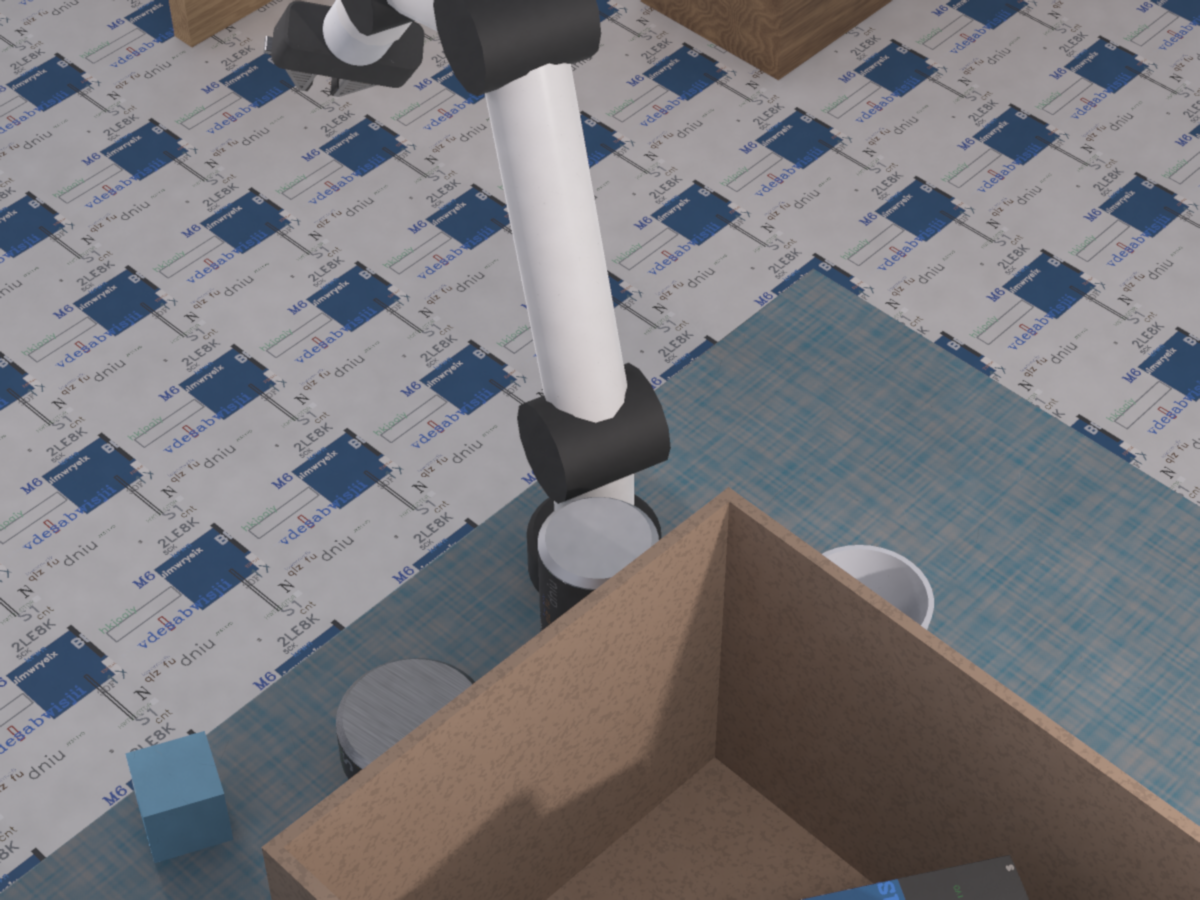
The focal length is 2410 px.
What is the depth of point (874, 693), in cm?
119.1
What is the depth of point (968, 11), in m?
2.842
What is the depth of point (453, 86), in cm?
274.9
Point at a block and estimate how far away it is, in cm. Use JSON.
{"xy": [179, 796], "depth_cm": 128.7}
